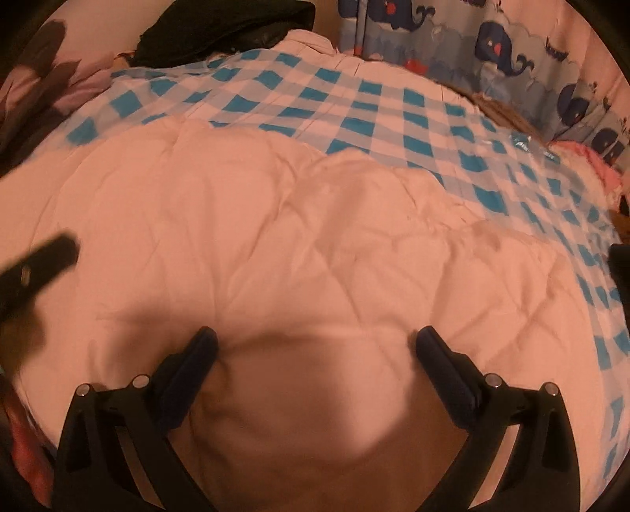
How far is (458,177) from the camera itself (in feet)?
1.005

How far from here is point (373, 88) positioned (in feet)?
1.507

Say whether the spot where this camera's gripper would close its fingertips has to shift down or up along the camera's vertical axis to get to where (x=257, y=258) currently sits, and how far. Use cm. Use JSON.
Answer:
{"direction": "up", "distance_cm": 3.9}

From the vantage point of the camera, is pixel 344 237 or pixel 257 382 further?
pixel 344 237

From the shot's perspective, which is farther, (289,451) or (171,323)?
(171,323)

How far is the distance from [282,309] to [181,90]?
52.0 cm

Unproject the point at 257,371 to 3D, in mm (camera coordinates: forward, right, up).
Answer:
(97, -26, -48)

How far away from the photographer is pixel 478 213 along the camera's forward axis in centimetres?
25.4

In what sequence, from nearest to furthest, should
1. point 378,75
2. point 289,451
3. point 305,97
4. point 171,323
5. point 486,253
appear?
point 289,451, point 171,323, point 486,253, point 305,97, point 378,75

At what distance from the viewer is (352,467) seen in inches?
3.00

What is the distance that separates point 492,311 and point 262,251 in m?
0.137

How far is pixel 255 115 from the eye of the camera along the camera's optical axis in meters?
0.349

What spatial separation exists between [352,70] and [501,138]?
1.365ft

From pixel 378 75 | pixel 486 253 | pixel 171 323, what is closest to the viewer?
pixel 171 323

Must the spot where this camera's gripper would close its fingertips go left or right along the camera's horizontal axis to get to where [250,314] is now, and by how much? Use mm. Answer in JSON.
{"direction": "left", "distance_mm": 32}

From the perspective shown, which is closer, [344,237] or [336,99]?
[344,237]

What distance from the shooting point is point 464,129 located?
0.399m

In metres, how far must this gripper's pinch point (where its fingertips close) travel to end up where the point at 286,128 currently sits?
0.313

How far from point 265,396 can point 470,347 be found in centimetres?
10.6

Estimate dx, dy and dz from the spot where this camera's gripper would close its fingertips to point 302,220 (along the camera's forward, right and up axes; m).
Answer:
(0.003, -0.008, 0.060)

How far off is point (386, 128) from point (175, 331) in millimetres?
432

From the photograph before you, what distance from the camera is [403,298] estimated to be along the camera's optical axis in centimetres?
11.4

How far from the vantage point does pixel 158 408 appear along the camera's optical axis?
5.5 centimetres

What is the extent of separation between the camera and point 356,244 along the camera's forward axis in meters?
0.125

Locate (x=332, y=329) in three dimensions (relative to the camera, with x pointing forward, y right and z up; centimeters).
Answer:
(10.5, 0.8, -2.9)

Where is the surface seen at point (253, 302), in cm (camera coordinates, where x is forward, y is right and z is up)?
(11.4, -3.0, -1.9)
